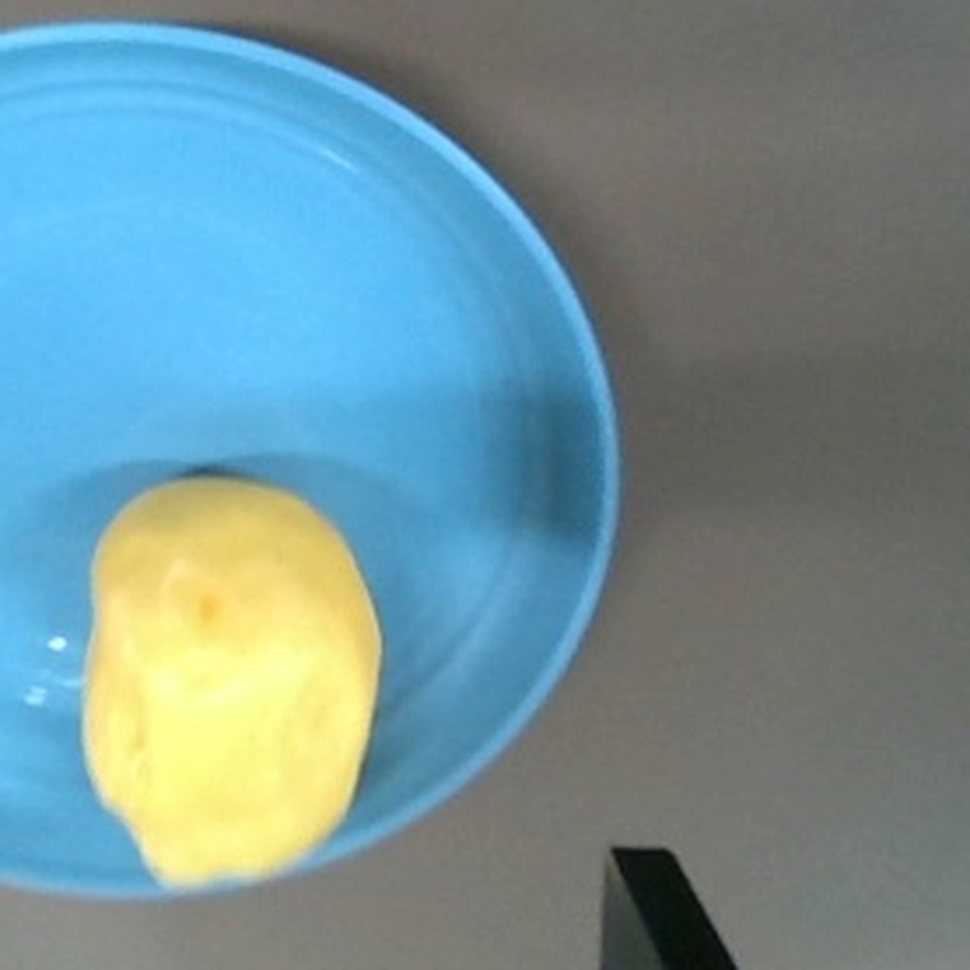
the potato at (232, 677) span across = 6.0 cm
the potato at (232, 677) distance from lens = 26.3 cm
